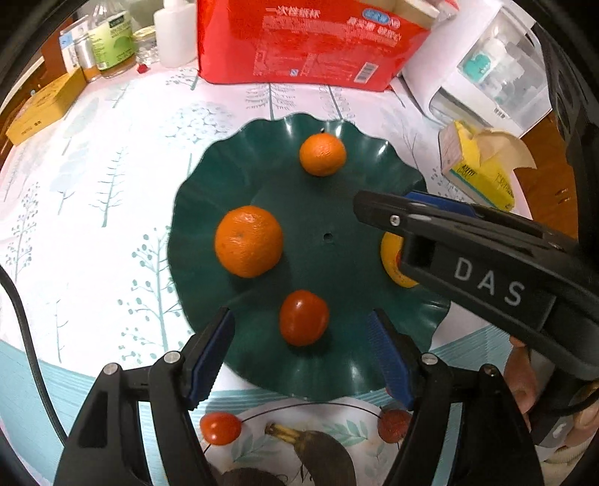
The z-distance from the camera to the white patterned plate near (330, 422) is 14.7 centimeters.
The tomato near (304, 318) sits 13.8 centimeters from the camera.
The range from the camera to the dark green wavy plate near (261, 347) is 14.2 centimeters.
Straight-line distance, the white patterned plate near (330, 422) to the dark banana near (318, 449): 3.1 centimeters.
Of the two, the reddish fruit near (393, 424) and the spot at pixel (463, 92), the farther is the spot at pixel (463, 92).
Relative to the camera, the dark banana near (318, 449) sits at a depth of 11.9 centimeters.
